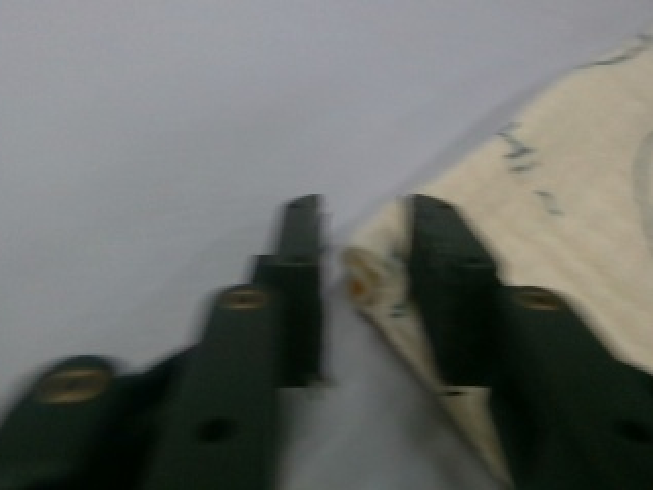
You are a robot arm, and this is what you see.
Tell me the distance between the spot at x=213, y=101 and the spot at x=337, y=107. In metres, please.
0.043
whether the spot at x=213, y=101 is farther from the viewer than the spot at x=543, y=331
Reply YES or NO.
YES.
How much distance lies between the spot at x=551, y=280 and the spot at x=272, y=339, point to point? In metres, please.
0.102
